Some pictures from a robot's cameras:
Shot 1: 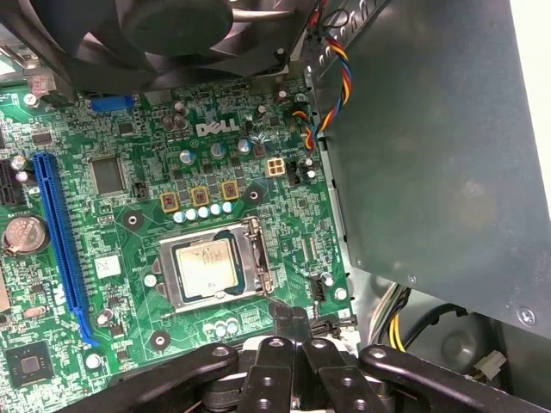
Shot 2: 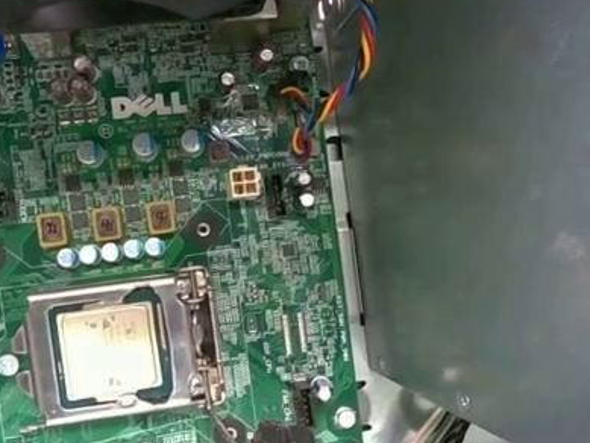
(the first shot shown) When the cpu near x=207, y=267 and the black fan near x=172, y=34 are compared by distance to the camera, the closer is the black fan.
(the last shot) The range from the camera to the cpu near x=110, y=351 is 0.201 metres.
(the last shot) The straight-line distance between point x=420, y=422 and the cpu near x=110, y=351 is 0.125 metres.
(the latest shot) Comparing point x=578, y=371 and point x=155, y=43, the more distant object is point x=155, y=43.
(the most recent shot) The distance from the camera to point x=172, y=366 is 0.207 metres.
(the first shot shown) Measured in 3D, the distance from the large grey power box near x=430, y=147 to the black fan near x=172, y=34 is 0.104 metres.
